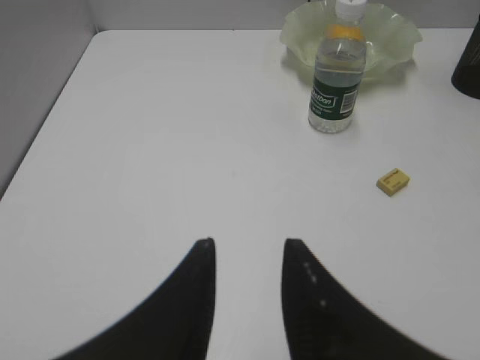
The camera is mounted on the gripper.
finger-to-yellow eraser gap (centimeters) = 35.8
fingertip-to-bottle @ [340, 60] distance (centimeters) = 36.2
